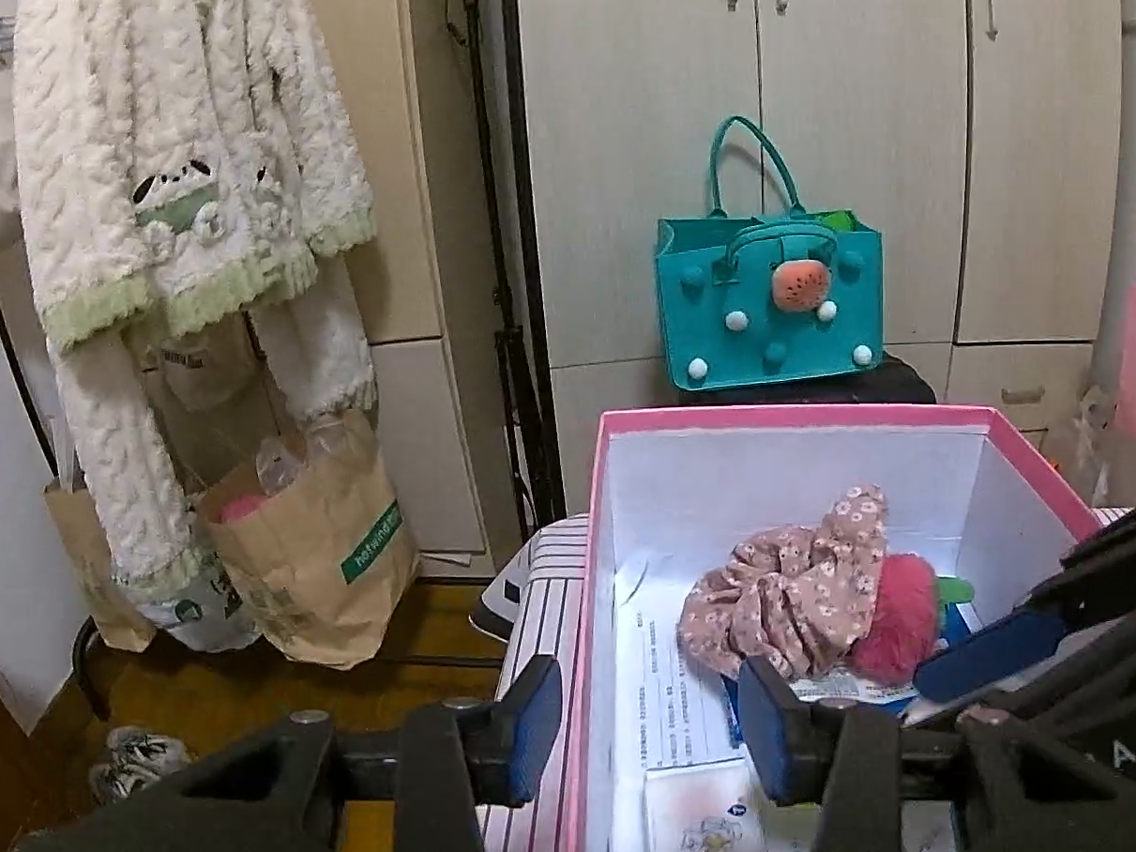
Input: Which way should the gripper drift, left or right, to steer clear of the floral cloth near (x=793, y=595)?
Output: Left.
Input: After a vertical flip of this frame, where would the floral cloth near (x=793, y=595) appear: left or right?
Output: Right.
